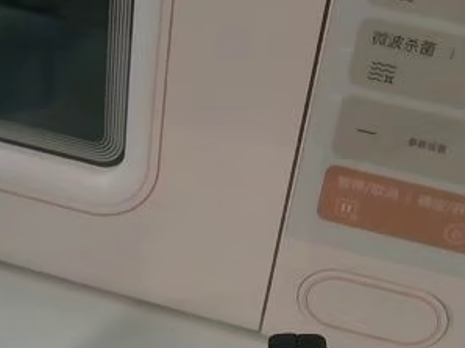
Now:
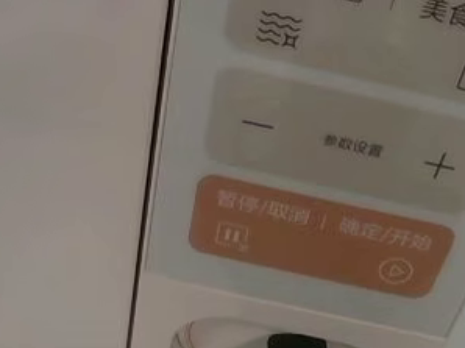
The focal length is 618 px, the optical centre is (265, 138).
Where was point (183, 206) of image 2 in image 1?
[314, 187]
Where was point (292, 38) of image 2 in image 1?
[390, 77]
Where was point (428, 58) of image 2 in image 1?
out of view
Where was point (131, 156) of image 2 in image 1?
[283, 154]
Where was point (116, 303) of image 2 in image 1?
[262, 259]
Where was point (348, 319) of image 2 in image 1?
[424, 270]
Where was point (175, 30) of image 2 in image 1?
[318, 73]
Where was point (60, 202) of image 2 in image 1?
[232, 185]
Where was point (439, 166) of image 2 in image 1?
out of view
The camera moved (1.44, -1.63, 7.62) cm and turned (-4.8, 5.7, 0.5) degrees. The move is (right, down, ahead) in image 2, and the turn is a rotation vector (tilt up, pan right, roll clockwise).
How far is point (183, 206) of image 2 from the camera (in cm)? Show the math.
Same point in image 1: (314, 187)
Lens distortion: small
Corrected for the turn = (314, 187) rotated by (4.8, -5.7, -0.5) degrees = (253, 135)
Shift in y = 135 - 206 = -71 px
Pixels from centre = 135 - 138 = -3 px
Depth = (focal length × move down - pixels from centre × move ahead) / shift = (618 × (-1.63) - (-3) × 7.62) / (-71) = (-1007.34 - (-22.86)) / (-71) = -984.48 / (-71) = 13.9 cm
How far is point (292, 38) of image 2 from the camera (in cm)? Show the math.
Same point in image 1: (390, 77)
Lens distortion: small
Corrected for the turn = (390, 77) rotated by (4.8, -5.7, -0.5) degrees = (327, 25)
Shift in x = 327 - 292 = 35 px
Pixels from centre = 327 - 265 = 62 px
Depth = (focal length × move right - pixels from centre × move ahead) / shift = (618 × 1.44 - 62 × 7.62) / 35 = (889.92 - 472.44) / 35 = 417.48 / 35 = 11.9 cm
